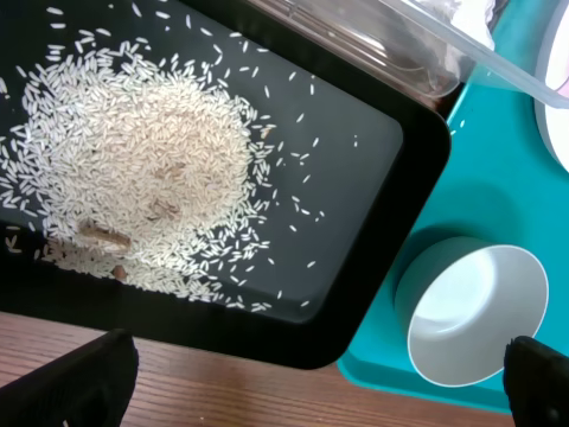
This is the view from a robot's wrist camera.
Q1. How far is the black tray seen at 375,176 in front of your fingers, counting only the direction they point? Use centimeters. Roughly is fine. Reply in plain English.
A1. Ignoring sideways offset, the black tray is ahead of the fingertips along the approach axis by 18 centimeters.

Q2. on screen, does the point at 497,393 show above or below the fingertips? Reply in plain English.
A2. In the camera image, the point at 497,393 is below the fingertips.

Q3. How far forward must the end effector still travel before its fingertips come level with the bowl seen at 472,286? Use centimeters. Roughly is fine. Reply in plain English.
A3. The approach depth from the fingertips to the bowl seen at 472,286 is about 20 centimeters.

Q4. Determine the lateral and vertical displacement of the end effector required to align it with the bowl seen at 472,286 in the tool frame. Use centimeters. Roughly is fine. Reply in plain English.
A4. In gripper coordinates, pointing the fingers straight at the bowl seen at 472,286 calls for a shift of 13 centimeters to the right and 13 centimeters down.

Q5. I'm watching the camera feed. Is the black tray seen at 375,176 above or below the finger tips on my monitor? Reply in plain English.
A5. The black tray seen at 375,176 appears above the finger tips in the image.

